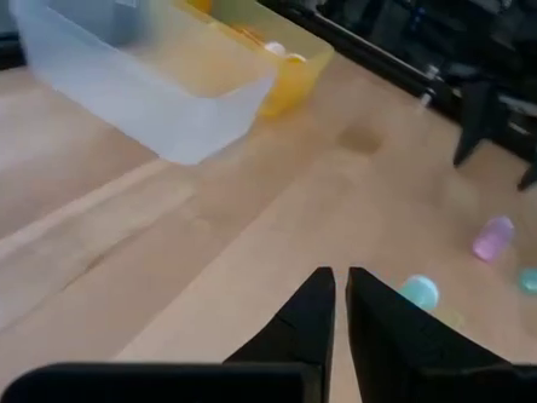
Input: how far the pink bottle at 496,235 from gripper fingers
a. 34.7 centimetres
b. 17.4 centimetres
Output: a
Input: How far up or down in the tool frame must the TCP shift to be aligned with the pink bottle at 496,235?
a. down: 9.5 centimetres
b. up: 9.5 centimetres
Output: a
